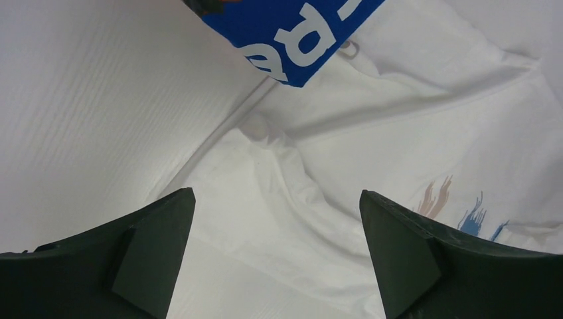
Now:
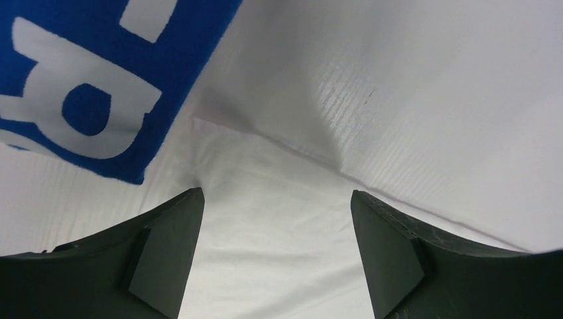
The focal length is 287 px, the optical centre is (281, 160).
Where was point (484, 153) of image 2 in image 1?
[439, 132]
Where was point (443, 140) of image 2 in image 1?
[417, 120]
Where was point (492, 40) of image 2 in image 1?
[443, 64]
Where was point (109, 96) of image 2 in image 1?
[320, 38]
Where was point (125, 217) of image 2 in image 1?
[227, 144]
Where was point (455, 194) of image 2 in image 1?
[423, 159]
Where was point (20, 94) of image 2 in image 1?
[290, 30]
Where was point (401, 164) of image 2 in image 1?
[394, 132]
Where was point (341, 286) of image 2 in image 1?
[348, 225]
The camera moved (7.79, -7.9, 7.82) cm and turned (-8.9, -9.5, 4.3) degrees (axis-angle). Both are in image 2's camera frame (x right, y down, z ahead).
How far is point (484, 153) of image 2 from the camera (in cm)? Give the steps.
In image 1: (439, 132)
Lens distortion: small
With the camera's turn undone = (439, 132) rotated by (8.9, 9.5, -4.3) degrees = (510, 64)
Disparity in y = 64 - 153 = -89 px
Pixels from centre = 64 - 160 = -96 px
Depth = (focal length * move down - pixels from centre * move ahead) / disparity = (287 * (-7.9) - (-96) * 7.82) / (-89) = (-2267.3 - (-750.72)) / (-89) = -1516.58 / (-89) = 17.0 cm
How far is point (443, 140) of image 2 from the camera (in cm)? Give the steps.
In image 1: (417, 120)
Lens distortion: small
With the camera's turn undone = (417, 120) rotated by (8.9, 9.5, -4.3) degrees = (482, 53)
Disparity in y = 53 - 140 = -87 px
Pixels from centre = 53 - 160 = -107 px
Depth = (focal length * move down - pixels from centre * move ahead) / disparity = (287 * (-7.9) - (-107) * 7.82) / (-87) = (-2267.3 - (-836.74)) / (-87) = -1430.56 / (-87) = 16.4 cm
